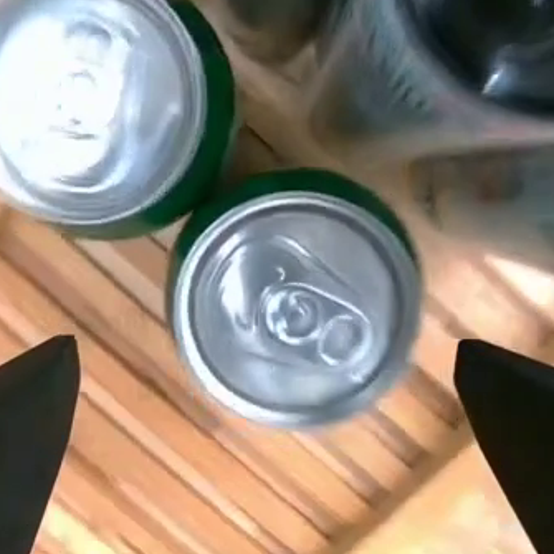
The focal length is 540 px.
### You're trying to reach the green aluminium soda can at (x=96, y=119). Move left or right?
left

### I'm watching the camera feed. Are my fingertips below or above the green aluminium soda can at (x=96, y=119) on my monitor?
below

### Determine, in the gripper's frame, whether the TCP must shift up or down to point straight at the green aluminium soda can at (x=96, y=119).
up

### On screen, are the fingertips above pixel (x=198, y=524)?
yes

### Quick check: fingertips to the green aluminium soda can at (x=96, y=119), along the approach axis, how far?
about 2 cm

